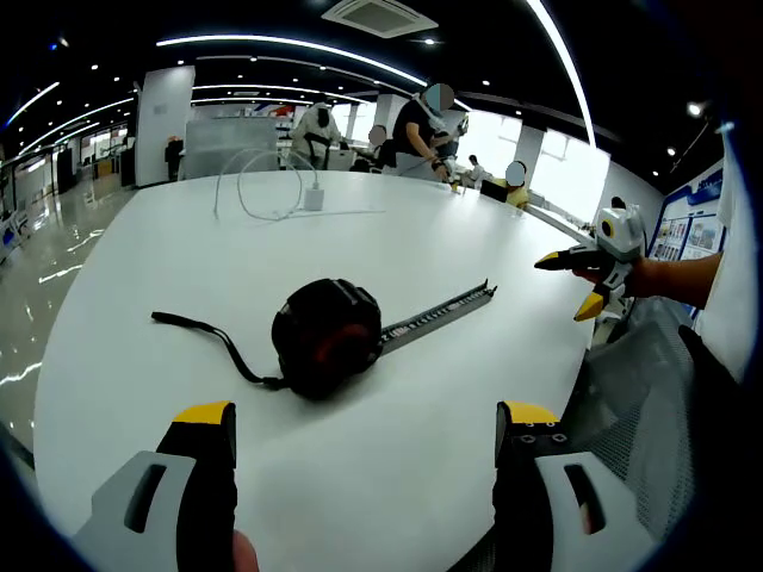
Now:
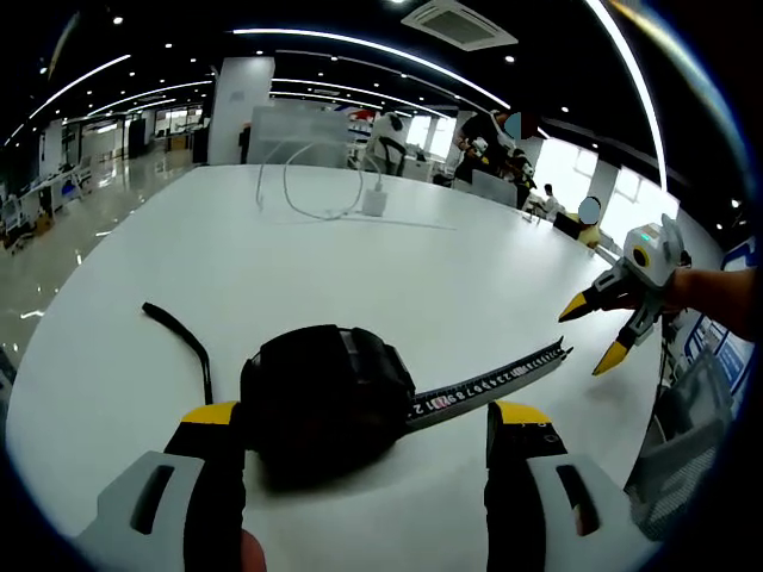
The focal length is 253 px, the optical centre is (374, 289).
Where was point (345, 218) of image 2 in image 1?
[292, 216]
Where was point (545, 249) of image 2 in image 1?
[475, 215]
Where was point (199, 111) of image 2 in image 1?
[123, 131]
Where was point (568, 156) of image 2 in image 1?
[491, 126]
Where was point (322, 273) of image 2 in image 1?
[289, 262]
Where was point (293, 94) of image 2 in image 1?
[214, 100]
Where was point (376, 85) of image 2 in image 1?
[295, 80]
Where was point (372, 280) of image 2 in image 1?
[328, 261]
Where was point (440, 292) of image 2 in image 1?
[382, 262]
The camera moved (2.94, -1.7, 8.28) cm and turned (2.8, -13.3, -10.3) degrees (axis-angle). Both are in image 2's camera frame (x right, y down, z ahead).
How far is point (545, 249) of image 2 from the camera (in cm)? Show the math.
Match in image 1: (475, 215)
Lens distortion: too large to triangulate
Depth ≈ 71.7 cm
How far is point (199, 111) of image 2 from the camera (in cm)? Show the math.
Match in image 1: (123, 131)
Lens distortion: too large to triangulate
Depth ≈ 345.8 cm
